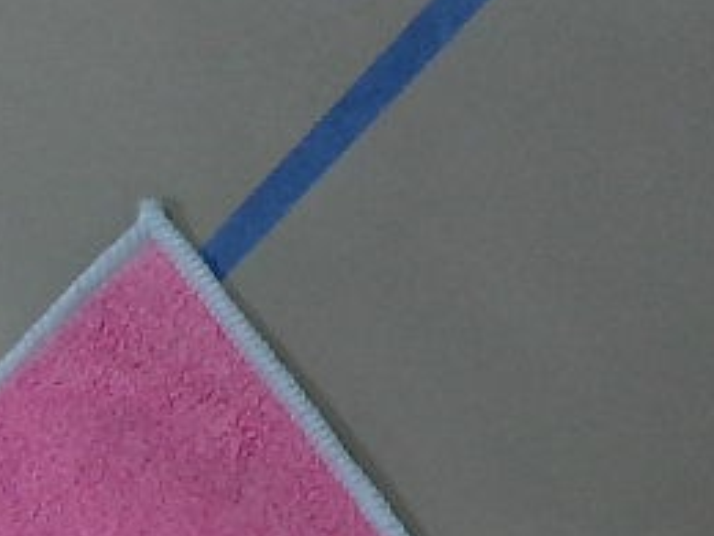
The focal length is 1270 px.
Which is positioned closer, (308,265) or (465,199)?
(465,199)

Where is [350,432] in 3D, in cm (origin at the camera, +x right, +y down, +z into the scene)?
(-0.1, 3.9, 30.7)

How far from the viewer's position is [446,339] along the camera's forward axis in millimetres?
293

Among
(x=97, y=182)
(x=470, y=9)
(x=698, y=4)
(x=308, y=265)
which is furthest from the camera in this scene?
(x=97, y=182)

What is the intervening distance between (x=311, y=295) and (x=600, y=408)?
7.6cm

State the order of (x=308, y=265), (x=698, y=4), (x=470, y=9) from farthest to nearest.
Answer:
(x=308, y=265), (x=470, y=9), (x=698, y=4)

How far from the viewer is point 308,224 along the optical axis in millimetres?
309

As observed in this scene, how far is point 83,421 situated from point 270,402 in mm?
57

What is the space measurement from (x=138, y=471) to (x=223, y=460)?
27 millimetres

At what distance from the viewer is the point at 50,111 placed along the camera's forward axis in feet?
1.129

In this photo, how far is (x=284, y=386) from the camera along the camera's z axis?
1.024 feet

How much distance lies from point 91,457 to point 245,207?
80 mm

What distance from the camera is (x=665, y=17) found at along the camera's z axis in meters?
0.266

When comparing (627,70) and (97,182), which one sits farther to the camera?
(97,182)

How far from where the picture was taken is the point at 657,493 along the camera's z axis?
0.892 ft

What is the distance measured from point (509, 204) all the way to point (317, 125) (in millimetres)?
53

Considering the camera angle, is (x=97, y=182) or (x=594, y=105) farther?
(x=97, y=182)

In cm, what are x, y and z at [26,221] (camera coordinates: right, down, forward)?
(-8.9, -1.3, 35.0)

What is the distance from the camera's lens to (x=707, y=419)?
26.6cm

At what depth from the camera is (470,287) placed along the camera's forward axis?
29.0cm

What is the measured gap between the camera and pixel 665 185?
0.879 ft

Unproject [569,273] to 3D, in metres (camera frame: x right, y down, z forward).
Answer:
(0.047, 0.001, 0.279)
